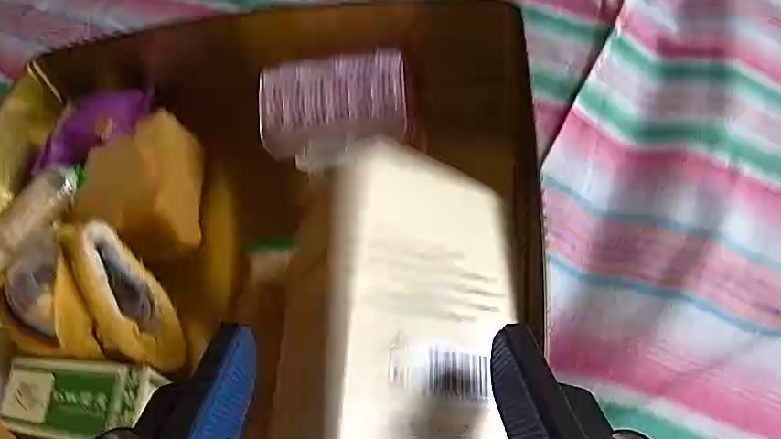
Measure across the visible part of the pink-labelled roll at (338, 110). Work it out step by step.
Physical size ≈ 6.4 cm
Opposite edges: (259, 122), (408, 101)
Size in the image = √((408 − 259)² + (122 − 101)²) = 150 px
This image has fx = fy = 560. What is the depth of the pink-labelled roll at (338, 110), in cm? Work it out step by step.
Depth = focal length × physical size / size in the image = 560 × 6.4 / 150 = 23.9 cm
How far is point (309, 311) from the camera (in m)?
0.138
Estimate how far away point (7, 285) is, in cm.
17.1
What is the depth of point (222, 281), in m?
0.227
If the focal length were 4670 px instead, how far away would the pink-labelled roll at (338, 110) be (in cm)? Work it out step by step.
Depth = focal length × physical size / size in the image = 4670 × 6.4 / 150 = 199.3 cm
